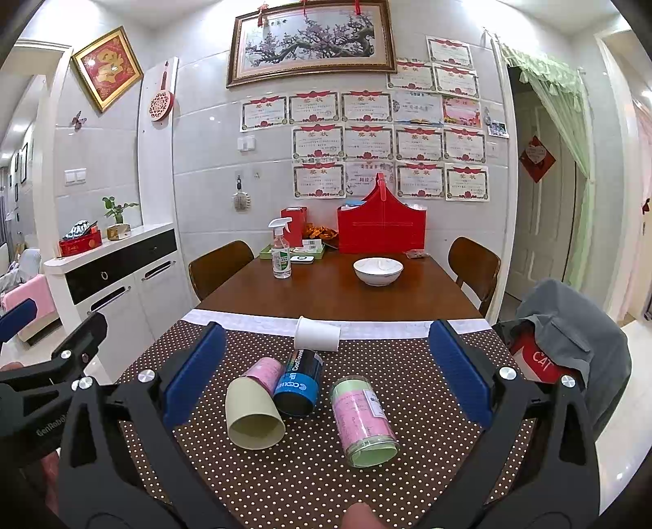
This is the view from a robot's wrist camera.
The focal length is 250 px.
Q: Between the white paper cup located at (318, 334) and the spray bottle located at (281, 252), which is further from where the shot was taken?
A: The spray bottle.
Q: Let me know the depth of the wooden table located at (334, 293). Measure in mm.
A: Approx. 776 mm.
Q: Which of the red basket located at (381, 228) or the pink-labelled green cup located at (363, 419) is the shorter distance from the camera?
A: The pink-labelled green cup.
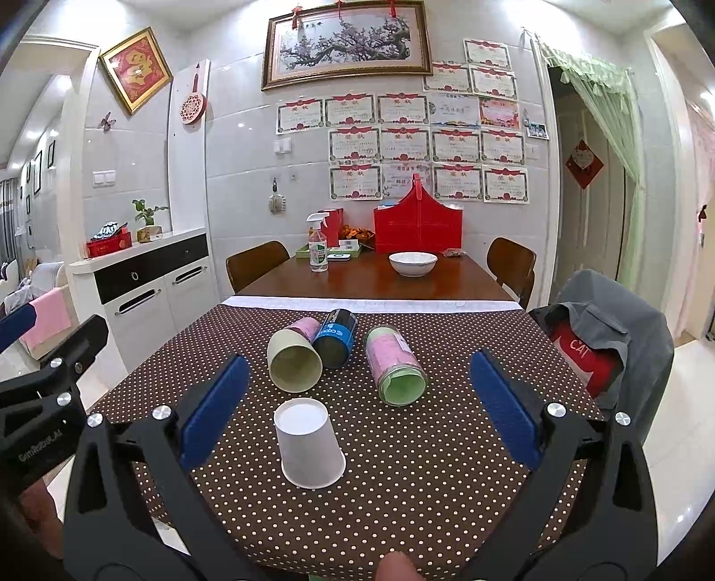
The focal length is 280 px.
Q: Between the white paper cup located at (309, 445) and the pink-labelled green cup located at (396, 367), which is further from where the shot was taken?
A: The pink-labelled green cup.
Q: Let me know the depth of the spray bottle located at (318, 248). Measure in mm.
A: Approx. 1001 mm.
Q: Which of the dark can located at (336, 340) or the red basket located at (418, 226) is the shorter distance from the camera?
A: The dark can.
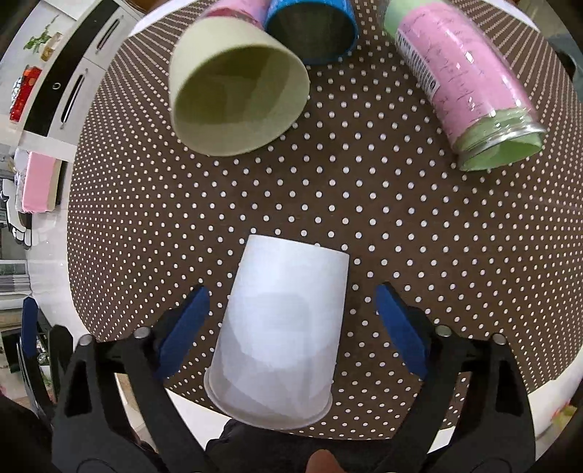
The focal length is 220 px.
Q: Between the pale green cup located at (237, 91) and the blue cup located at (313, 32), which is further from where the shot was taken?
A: The pale green cup.
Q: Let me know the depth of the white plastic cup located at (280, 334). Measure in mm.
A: Approx. 85 mm.
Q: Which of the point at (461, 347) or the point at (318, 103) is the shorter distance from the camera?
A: The point at (461, 347).
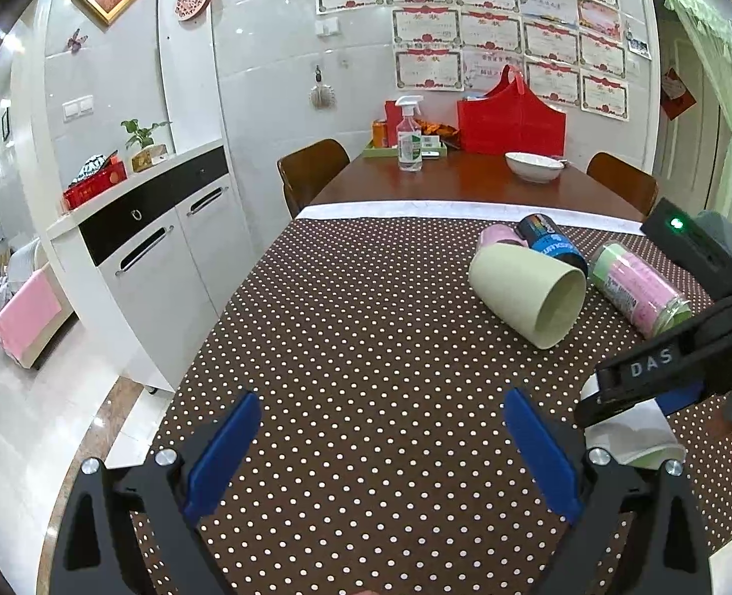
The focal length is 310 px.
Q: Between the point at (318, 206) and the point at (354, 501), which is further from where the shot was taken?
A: The point at (318, 206).
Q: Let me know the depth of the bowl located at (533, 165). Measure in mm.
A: Approx. 643 mm.
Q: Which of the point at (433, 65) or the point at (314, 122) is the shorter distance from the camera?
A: The point at (433, 65).
